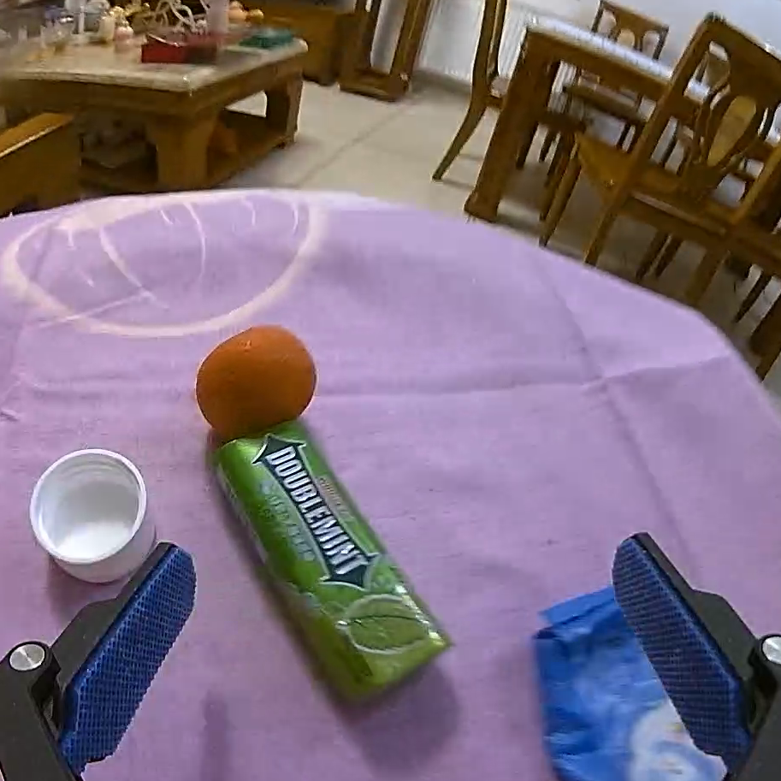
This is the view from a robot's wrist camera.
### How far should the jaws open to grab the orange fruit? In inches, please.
1.4 inches.

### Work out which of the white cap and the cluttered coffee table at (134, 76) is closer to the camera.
The white cap.

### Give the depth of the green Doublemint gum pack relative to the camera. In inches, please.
5.0 inches.

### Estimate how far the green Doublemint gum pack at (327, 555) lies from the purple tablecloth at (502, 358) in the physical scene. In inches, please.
4.7 inches.

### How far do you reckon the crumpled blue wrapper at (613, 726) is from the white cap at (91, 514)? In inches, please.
6.6 inches.

